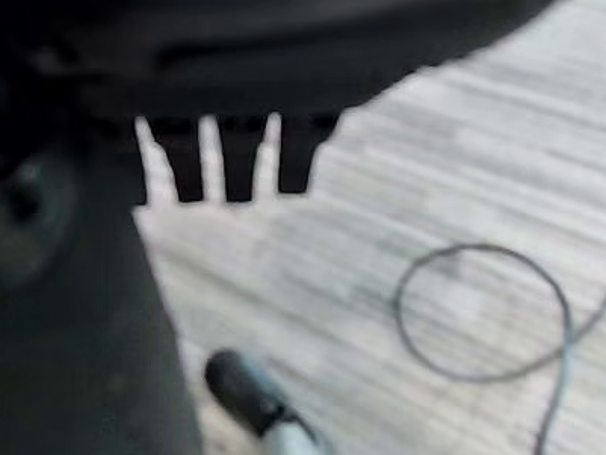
The spot at [581, 339]: more than 20 cm from the lens or not?
A: Yes B: No
A
How far apart, point to point, are the spot at [234, 108] and the spot at [29, 362]?
A: 2.7 cm B: 4.8 cm
B
Depth to the spot at [475, 274], please.
A: 31.1 cm B: 56.4 cm
B
